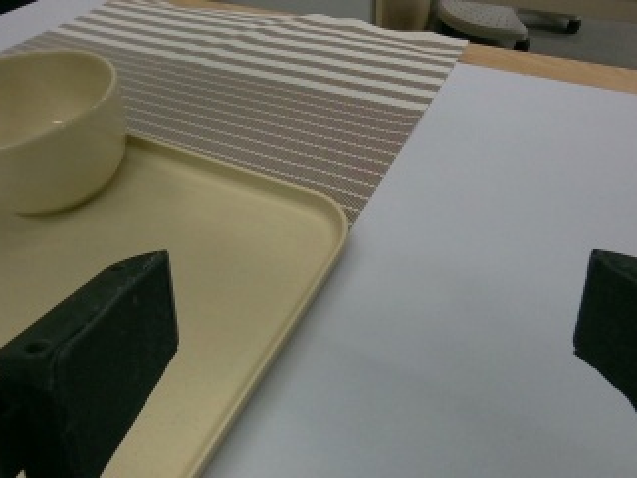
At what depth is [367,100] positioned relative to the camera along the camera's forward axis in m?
0.359

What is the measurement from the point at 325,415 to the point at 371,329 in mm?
48

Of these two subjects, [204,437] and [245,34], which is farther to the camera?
[245,34]

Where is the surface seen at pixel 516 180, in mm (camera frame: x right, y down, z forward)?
(133, -39, 283)

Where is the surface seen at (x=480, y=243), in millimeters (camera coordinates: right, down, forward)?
(94, 3, 247)

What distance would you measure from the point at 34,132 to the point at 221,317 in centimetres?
22.3

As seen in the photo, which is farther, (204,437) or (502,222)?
(502,222)

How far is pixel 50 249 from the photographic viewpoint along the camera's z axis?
25.9cm

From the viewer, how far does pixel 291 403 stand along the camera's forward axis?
19.0cm

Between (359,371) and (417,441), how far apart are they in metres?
0.038

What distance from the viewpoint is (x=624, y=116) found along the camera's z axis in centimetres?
32.7

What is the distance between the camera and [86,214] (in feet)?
0.915

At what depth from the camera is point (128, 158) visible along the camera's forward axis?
316 mm

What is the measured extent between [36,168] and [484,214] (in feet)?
0.842

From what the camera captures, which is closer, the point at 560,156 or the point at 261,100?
the point at 560,156

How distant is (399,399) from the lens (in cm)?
18.8

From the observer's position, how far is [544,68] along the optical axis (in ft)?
1.327

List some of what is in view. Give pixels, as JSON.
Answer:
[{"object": "cream bowl", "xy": [20, 130]}]
